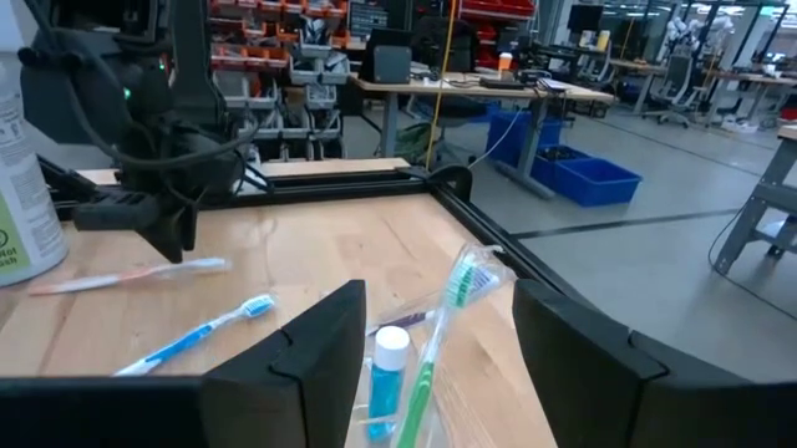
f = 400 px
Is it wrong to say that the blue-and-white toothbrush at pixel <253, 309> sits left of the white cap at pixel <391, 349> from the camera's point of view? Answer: no
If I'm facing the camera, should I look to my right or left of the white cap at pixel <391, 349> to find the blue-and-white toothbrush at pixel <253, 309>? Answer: right
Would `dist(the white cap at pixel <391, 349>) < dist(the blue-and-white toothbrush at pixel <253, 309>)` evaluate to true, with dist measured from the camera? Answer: yes
